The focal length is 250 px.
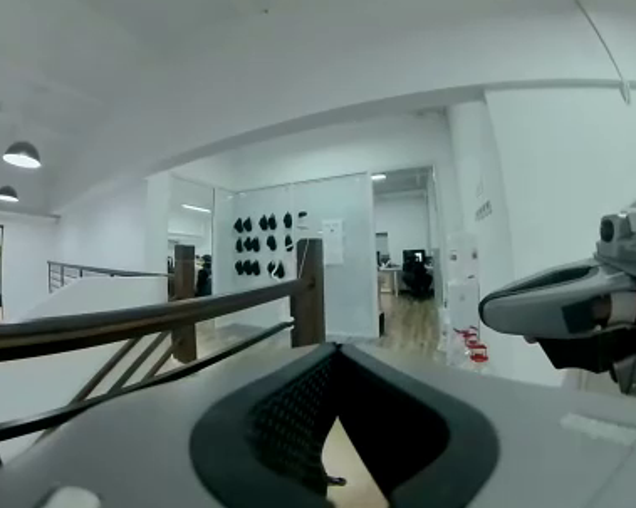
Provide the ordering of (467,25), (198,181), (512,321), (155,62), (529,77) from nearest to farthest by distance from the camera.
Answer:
(512,321), (529,77), (467,25), (155,62), (198,181)

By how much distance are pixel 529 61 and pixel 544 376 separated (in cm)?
191.4

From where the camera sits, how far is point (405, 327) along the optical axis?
3.809 metres

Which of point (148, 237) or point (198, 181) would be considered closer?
point (148, 237)

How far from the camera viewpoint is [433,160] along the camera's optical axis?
3.001 meters

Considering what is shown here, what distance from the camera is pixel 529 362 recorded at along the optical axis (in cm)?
114.2

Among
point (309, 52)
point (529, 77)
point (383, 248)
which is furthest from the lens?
point (383, 248)

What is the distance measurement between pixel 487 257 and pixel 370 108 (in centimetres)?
144.0

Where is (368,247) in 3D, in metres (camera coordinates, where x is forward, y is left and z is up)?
(3.419, -0.688, 0.088)

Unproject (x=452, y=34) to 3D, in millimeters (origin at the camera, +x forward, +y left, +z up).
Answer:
(1164, -875, 1429)

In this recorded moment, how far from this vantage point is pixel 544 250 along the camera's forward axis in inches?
42.36

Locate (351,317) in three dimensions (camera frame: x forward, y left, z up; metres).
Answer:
(3.501, -0.462, -0.898)

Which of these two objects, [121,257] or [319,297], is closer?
[319,297]

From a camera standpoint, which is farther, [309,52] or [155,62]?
[155,62]

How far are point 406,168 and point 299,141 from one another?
1.724 metres

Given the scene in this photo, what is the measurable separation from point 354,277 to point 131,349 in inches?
105.46

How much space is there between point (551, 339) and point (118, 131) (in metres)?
4.053

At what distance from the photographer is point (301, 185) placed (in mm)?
3779

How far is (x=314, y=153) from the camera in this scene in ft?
11.975

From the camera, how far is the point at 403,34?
129.4cm

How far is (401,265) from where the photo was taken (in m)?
4.497

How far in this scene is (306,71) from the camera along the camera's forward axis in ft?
5.215

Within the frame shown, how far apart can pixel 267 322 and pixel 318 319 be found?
2.254 metres
